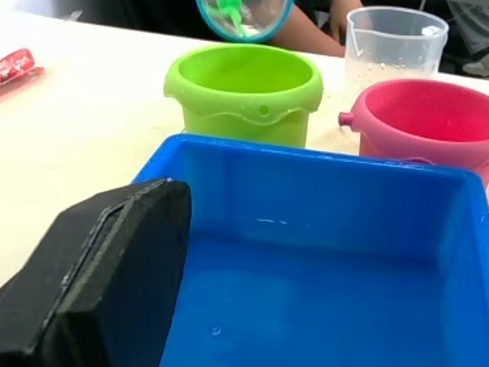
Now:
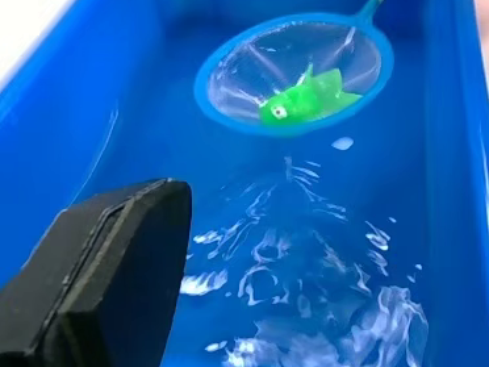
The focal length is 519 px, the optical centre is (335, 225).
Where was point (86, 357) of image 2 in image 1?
on the gripper
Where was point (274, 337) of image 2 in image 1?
out of view
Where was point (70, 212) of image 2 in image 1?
on the gripper
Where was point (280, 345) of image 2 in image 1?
out of view
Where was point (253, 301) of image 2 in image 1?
out of view
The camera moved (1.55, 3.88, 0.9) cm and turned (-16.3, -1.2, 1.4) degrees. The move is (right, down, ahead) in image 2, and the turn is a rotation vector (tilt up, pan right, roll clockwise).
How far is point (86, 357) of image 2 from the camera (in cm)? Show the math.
In image 1: it moves with the camera, so can't triangulate
Depth by eye: about 5.9 cm
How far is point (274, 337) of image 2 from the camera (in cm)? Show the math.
In image 1: out of view, so can't triangulate
Depth by eye: about 20.8 cm
